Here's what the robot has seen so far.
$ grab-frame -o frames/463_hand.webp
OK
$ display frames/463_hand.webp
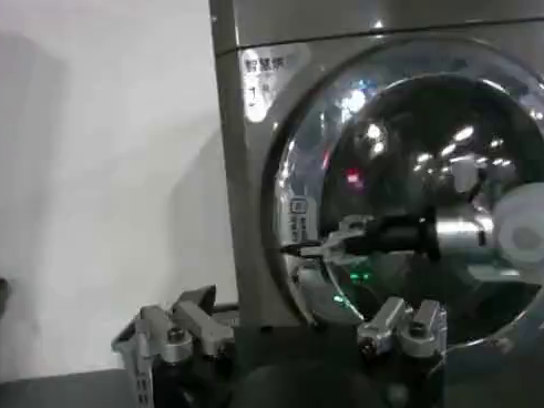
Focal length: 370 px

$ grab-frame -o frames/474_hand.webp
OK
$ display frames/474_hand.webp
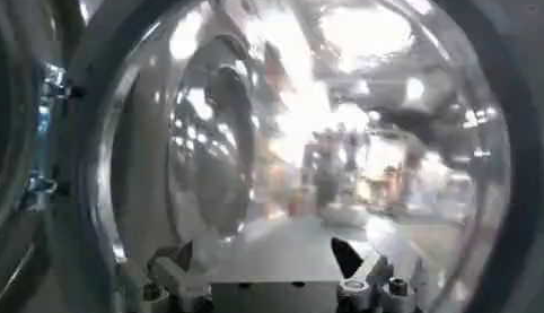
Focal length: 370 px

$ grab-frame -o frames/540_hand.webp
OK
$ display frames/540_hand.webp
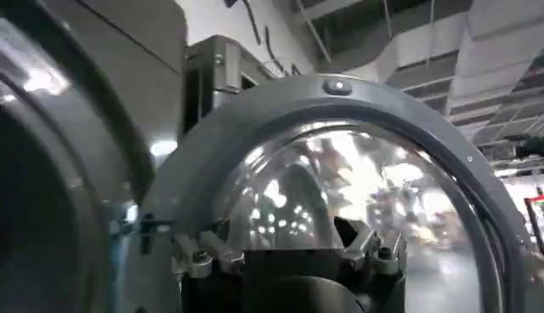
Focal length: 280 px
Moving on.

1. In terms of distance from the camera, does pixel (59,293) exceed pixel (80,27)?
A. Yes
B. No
B
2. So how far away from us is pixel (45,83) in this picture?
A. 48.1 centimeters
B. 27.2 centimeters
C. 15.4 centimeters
B
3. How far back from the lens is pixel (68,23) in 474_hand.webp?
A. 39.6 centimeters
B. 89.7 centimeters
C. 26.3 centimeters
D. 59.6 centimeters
A
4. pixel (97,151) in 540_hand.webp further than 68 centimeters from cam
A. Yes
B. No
B
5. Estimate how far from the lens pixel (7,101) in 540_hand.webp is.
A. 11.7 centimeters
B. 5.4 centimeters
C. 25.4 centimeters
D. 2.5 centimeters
C
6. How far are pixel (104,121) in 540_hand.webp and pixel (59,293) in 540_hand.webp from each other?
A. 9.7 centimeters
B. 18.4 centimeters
B
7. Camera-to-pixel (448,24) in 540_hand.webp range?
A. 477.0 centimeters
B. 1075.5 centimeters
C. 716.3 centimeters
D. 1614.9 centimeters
A
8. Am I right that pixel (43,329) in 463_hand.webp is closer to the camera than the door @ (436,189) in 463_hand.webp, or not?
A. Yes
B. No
B
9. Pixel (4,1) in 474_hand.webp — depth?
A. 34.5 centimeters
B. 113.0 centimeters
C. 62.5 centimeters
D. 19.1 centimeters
A
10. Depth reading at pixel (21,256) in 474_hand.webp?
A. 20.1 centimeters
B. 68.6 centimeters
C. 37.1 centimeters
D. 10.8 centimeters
C
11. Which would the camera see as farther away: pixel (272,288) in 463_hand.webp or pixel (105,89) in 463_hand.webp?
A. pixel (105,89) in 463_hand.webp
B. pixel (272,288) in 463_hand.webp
A
